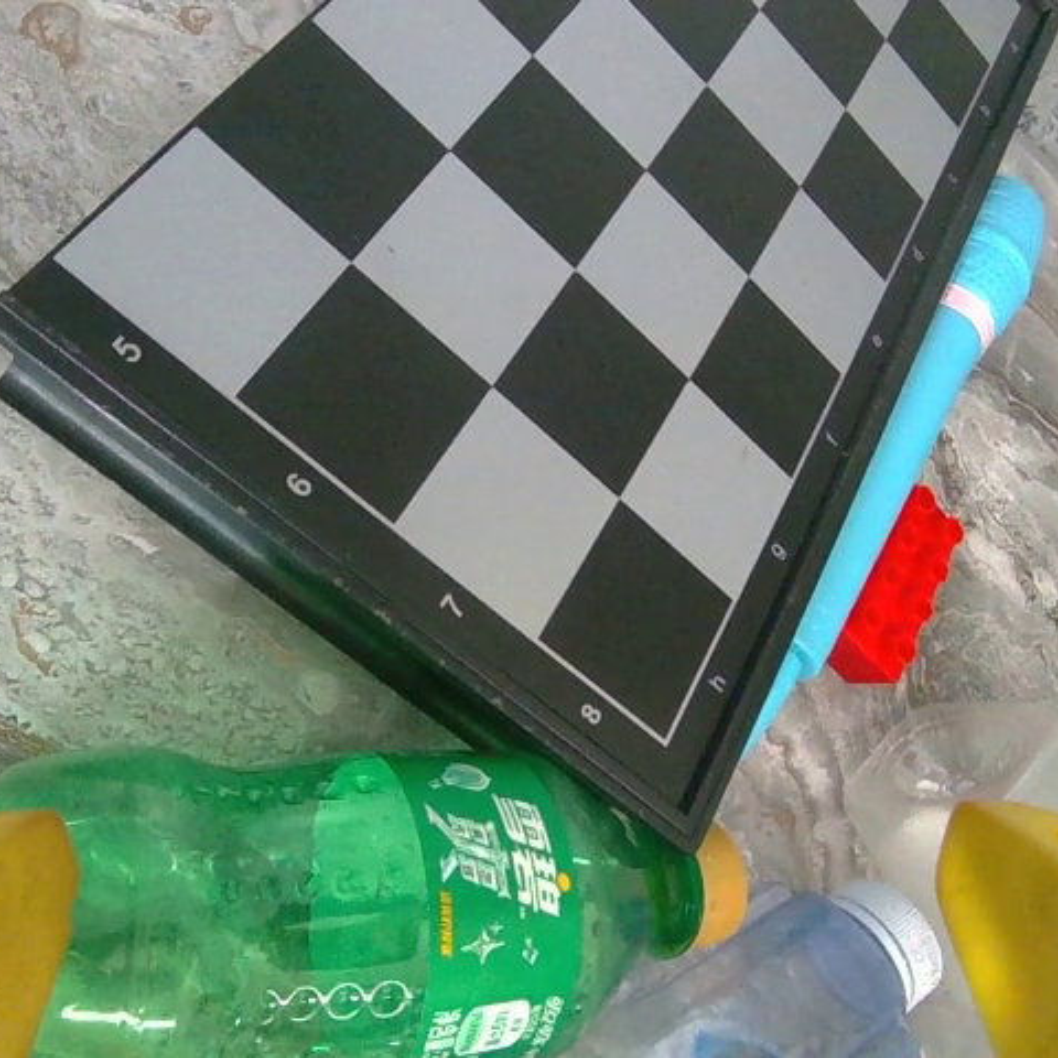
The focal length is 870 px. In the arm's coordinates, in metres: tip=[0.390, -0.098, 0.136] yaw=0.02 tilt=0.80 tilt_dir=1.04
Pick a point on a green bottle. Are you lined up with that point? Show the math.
Green bottle: at (347, 915)
Going straight down, the gripper lands at: (324, 805)
Gap right in the picture ≈ 0.003 m
Gap up in the picture ≈ -0.017 m
Picture right, in the arm's axes = (cos(yaw), sin(yaw)) = (cos(0.02), sin(0.02)) = (1.000, 0.020)
Picture up, in the arm's axes = (-sin(yaw), cos(yaw)) = (-0.020, 1.000)
Move = gap right · picture right + gap up · picture up = 0.003 · (1.000, 0.020) + (-0.017) · (-0.020, 1.000) = (0.003, -0.017) m
Goal = tip + move = (0.390, -0.098) + (0.003, -0.017) = (0.393, -0.115) m
Distance to move = √(0.003² + (-0.017)²) = 0.017 m
Lined up (within 0.02 m)? 0.017 < 0.02, so yes
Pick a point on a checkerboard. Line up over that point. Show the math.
Checkerboard: at (545, 331)
Going straight down, the gripper lands at: (324, 805)
Gap right in the picture ≈ 0.051 m
Gap up in the picture ≈ 0.101 m
Picture right, in the arm's axes = (cos(yaw), sin(yaw)) = (cos(0.02), sin(0.02)) = (1.000, 0.020)
Picture up, in the arm's axes = (-sin(yaw), cos(yaw)) = (-0.020, 1.000)
Move = gap right · picture right + gap up · picture up = 0.051 · (1.000, 0.020) + 0.101 · (-0.020, 1.000) = (0.049, 0.102) m
Goal = tip + move = (0.390, -0.098) + (0.049, 0.102) = (0.439, 0.004) m
Distance to move = √(0.049² + 0.102²) = 0.113 m
Lined up before moving (within 0.02 m)? 0.113 ≥ 0.02, so no
